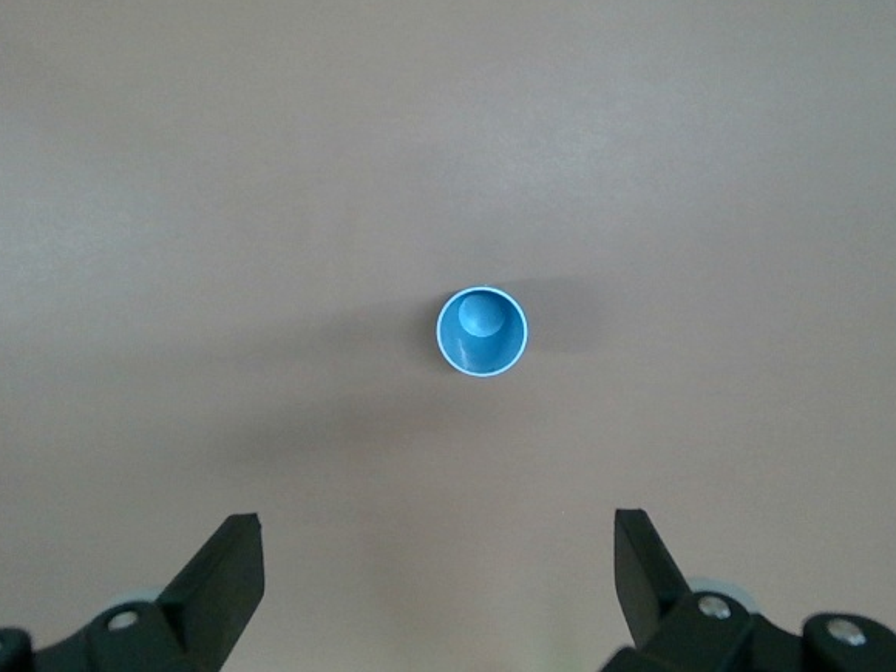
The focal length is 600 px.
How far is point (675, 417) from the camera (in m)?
0.63
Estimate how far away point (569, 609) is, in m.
0.66
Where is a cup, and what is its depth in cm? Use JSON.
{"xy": [482, 328], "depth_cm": 61.9}
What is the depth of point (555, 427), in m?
0.63
